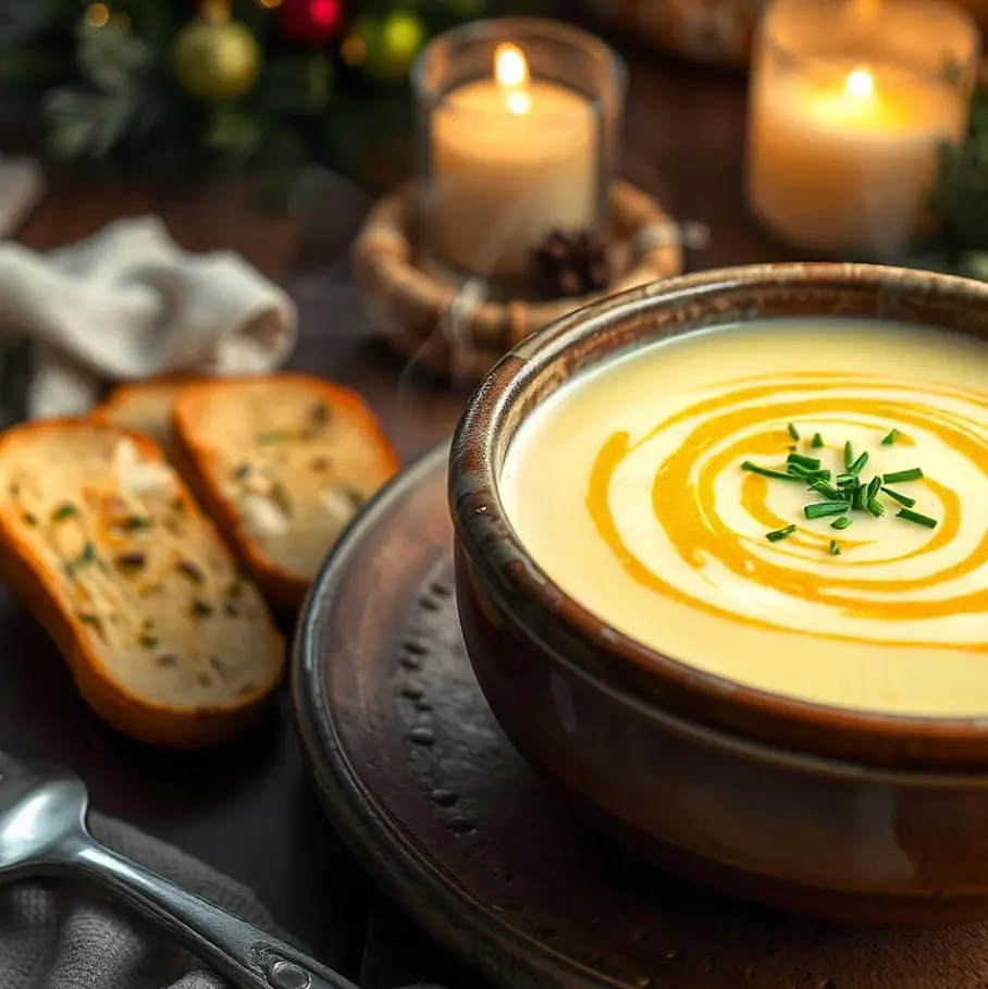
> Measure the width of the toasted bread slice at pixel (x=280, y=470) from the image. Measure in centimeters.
Looks like 6.5 centimeters.
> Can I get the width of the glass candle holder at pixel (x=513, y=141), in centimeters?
Best guess: 7.6 centimeters.
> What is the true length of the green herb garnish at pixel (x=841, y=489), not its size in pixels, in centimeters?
5.2 centimeters end to end.
